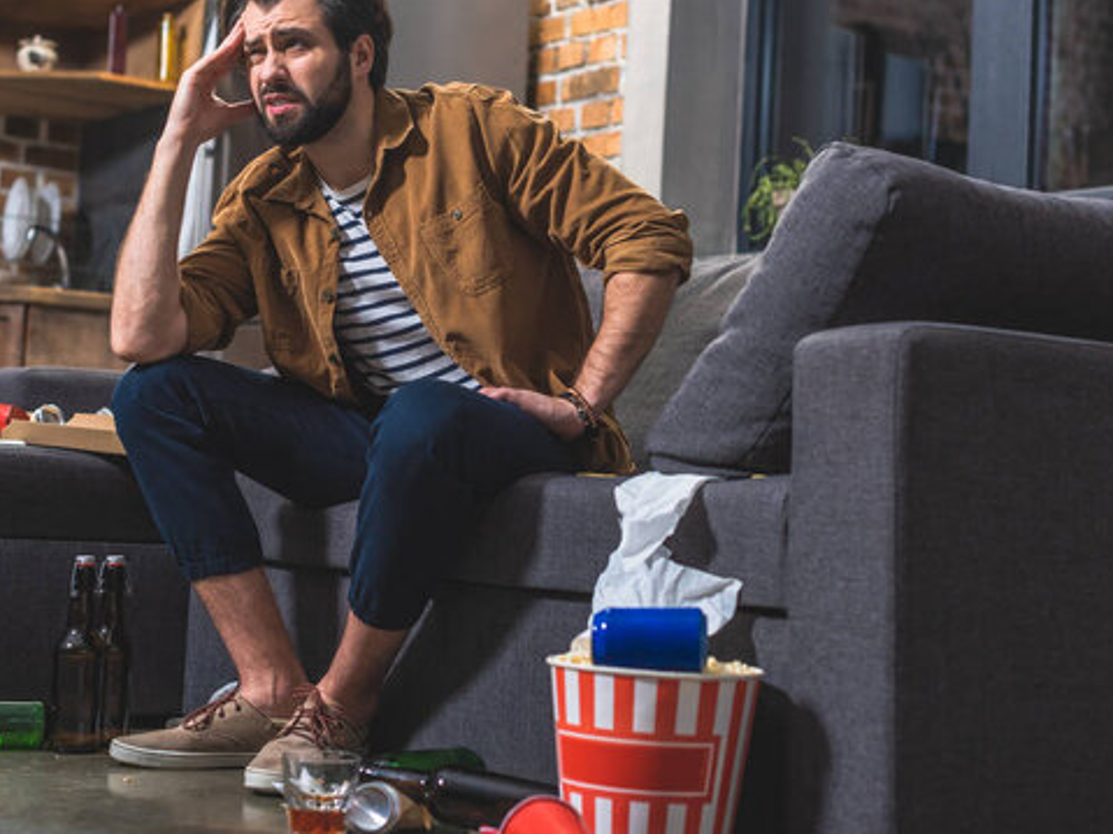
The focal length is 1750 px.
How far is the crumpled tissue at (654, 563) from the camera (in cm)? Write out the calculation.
Endpoints: (708, 476), (708, 635)
Physical span ≈ 16.8 cm
Apparent span = 635 - 476 = 159 px
Depth = focal length × physical span / apparent span = 1750 × 16.8 / 159 = 184.9 cm
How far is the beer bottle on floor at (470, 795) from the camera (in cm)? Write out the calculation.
Endpoints: (360, 772), (556, 795)
Physical span ≈ 21.4 cm
Apparent span = √((556 - 360)² + (795 - 772)²) = 197 px
Depth = focal length × physical span / apparent span = 1750 × 21.4 / 197 = 190.1 cm
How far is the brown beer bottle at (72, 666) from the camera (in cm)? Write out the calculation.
Endpoints: (76, 556), (76, 753)
Physical span ≈ 27.1 cm
Apparent span = 753 - 556 = 197 px
Depth = focal length × physical span / apparent span = 1750 × 27.1 / 197 = 240.7 cm
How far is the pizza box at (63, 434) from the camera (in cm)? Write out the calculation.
Endpoints: (1, 432), (124, 449)
Physical span ≈ 19.3 cm
Apparent span = √((124 - 1)² + (449 - 432)²) = 124 px
Depth = focal length × physical span / apparent span = 1750 × 19.3 / 124 = 272.4 cm
